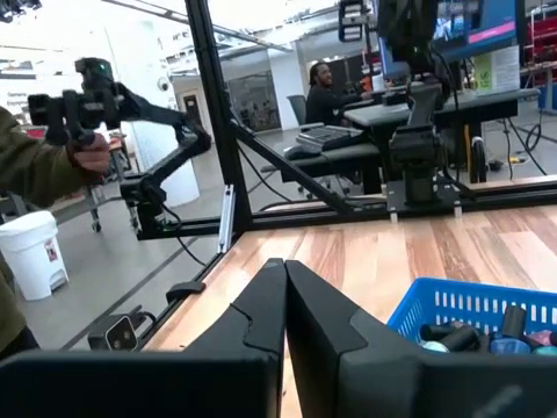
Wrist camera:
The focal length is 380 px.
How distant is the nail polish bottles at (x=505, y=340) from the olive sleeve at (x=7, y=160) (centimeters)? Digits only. 64.0
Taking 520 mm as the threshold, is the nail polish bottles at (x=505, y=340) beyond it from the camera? No.
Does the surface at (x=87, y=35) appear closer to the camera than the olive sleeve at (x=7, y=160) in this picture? No.
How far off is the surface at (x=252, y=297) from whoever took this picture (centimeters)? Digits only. 7.7
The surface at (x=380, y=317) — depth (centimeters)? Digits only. 43.2
